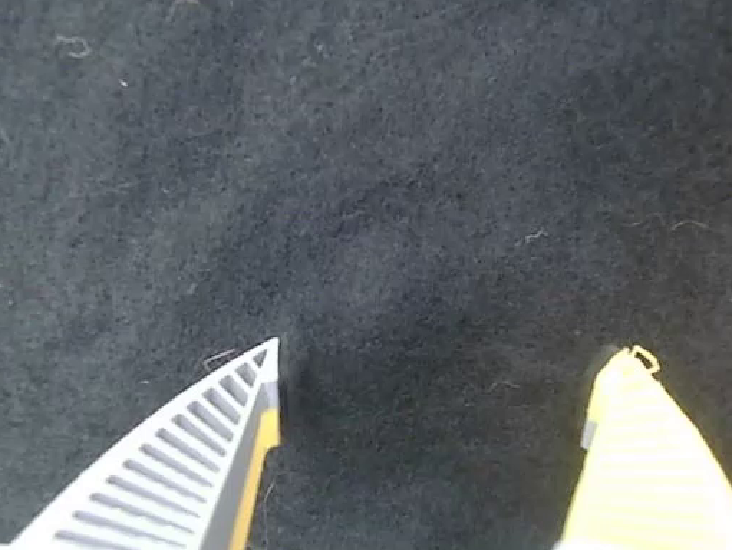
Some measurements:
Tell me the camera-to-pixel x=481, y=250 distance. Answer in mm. Around 127 millimeters.
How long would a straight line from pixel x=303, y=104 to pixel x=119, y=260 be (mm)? I'd say 46 millimeters.
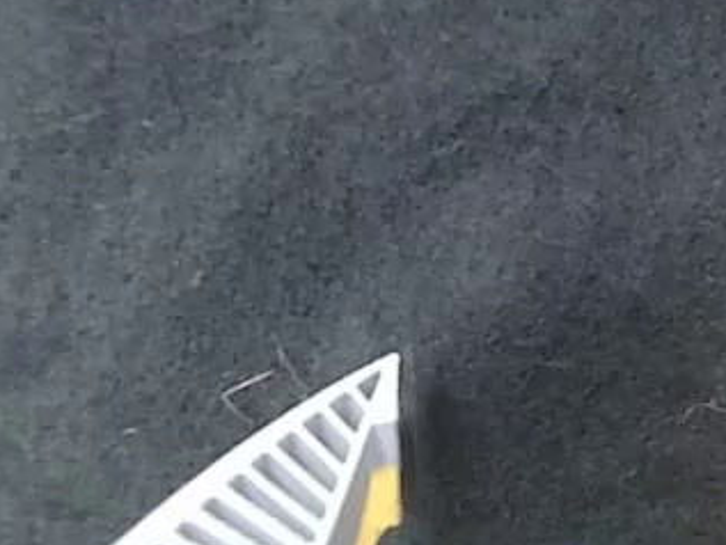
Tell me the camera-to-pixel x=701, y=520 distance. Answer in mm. Around 127 millimeters.
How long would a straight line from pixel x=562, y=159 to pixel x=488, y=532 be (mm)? I'd say 47 millimeters.
